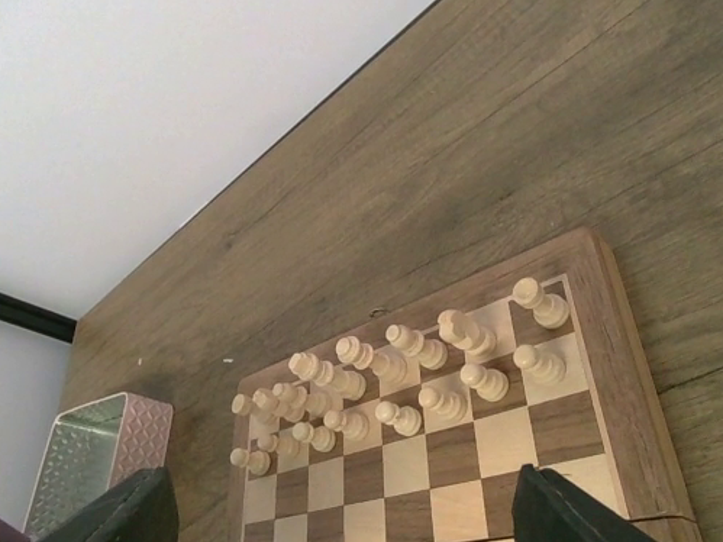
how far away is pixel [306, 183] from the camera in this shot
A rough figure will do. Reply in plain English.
Maybe 552 mm.

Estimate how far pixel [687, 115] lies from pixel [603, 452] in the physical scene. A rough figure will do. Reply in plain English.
About 190 mm.

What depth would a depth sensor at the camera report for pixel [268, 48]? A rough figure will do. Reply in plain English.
It's roughly 578 mm from the lens.

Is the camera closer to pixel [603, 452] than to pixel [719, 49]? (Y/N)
Y

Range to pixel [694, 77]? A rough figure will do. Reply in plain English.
It's about 321 mm away.

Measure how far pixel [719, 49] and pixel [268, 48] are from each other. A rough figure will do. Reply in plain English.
About 401 mm.

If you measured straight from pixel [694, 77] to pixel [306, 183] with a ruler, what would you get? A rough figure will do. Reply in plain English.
Straight line: 331 mm.

